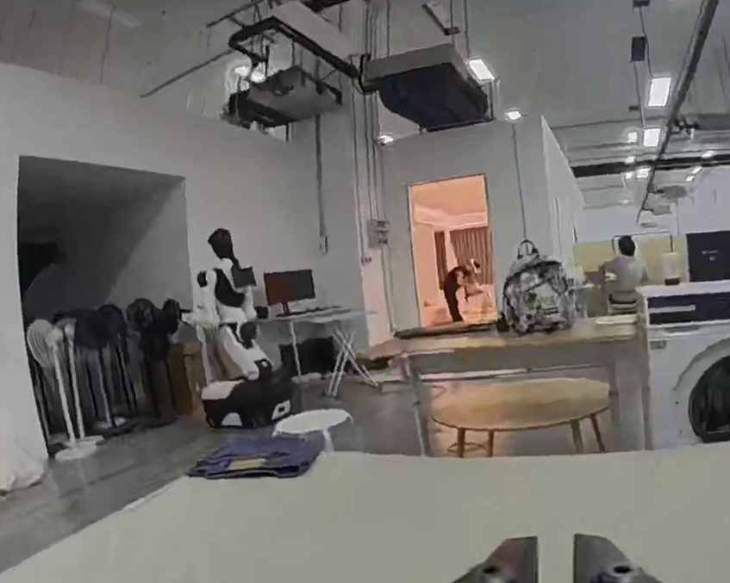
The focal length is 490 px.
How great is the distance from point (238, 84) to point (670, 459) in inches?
250.39

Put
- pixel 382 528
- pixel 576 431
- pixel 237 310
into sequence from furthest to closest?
pixel 237 310, pixel 576 431, pixel 382 528

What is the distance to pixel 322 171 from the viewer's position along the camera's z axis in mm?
6549

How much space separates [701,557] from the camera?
16.94 inches

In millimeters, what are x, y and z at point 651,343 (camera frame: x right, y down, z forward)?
(805, 145, 1221)

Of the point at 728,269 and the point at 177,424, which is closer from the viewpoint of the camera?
the point at 177,424

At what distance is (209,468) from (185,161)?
467.8 centimetres

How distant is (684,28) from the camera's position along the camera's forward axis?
6421mm

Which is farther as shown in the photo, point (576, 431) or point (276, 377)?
point (276, 377)

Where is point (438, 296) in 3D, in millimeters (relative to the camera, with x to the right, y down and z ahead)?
(1070, 75, 7206)

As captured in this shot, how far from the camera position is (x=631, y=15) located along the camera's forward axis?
20.904ft

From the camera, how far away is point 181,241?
5.03 metres

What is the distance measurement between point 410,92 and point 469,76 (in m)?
0.78

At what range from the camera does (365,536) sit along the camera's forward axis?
0.69 m

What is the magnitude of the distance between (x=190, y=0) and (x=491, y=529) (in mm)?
7348

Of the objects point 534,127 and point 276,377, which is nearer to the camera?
point 276,377

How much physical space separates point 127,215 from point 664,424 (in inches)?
228.95

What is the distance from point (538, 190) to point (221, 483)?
19.302ft

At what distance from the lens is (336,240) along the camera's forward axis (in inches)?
254.52

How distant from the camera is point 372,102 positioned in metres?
6.75

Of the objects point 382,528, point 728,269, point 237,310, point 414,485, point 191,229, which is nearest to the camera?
point 382,528

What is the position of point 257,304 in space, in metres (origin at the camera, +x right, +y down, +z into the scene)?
(-1.276, 0.137, 5.808)

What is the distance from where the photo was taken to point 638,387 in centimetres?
137.3
